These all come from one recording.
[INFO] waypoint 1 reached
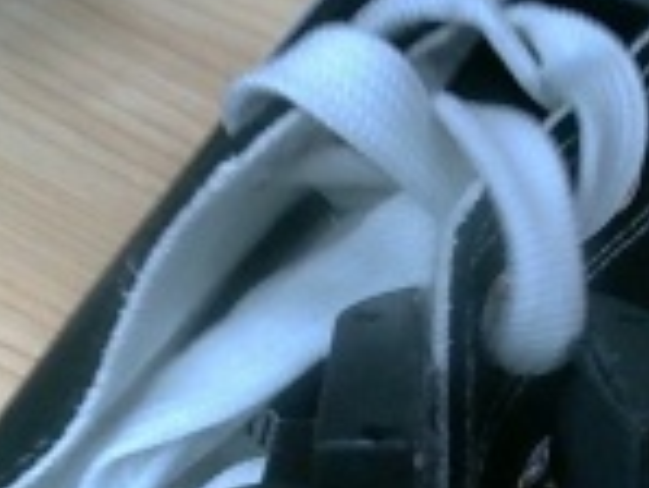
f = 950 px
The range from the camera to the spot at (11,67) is 0.201 m.
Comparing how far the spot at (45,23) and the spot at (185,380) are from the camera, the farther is the spot at (45,23).
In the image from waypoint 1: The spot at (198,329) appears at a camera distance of 0.114 m.
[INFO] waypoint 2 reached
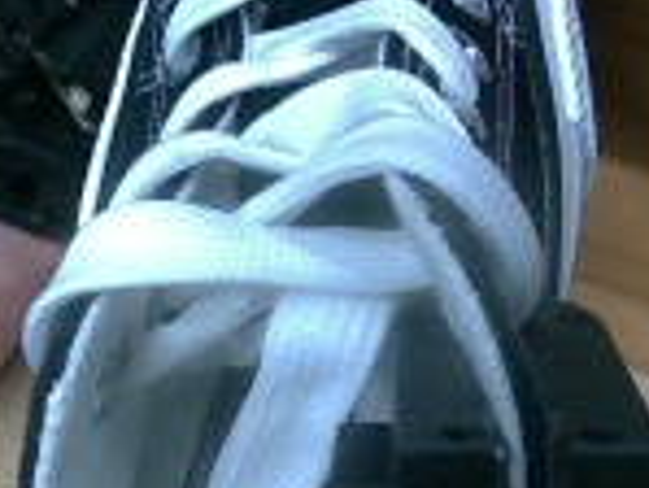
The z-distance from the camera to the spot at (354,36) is 0.136 m.
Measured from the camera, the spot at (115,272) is 0.098 m away.
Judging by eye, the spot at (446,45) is 0.133 m from the camera.
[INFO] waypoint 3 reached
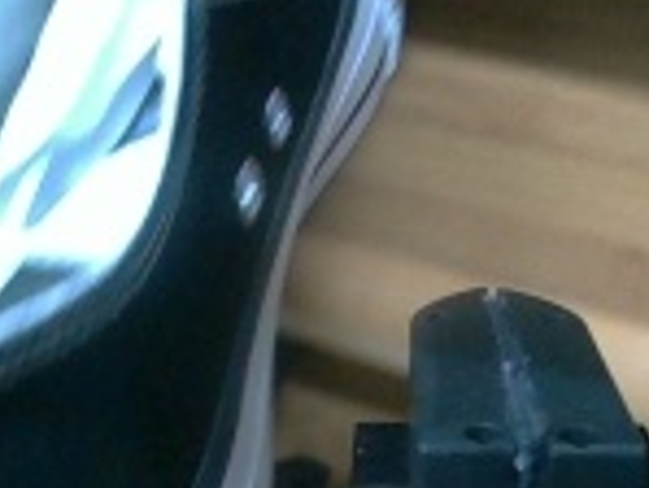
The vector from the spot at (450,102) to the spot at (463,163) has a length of 0.022 m.
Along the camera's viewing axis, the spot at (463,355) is 0.098 m out.
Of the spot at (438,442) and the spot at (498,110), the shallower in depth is the spot at (438,442).
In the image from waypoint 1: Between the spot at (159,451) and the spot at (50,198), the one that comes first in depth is the spot at (159,451).
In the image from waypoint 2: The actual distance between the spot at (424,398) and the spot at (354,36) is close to 0.064 m.
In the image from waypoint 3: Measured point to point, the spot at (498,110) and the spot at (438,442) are 0.156 m apart.
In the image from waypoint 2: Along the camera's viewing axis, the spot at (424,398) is 0.089 m out.
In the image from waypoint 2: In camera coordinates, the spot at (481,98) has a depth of 0.135 m.
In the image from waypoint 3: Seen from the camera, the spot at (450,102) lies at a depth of 0.231 m.
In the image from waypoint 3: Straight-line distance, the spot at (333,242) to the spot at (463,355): 0.104 m.
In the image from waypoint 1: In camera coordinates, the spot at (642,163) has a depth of 0.128 m.
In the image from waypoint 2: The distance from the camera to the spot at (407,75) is 0.128 m.
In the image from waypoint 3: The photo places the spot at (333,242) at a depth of 0.201 m.
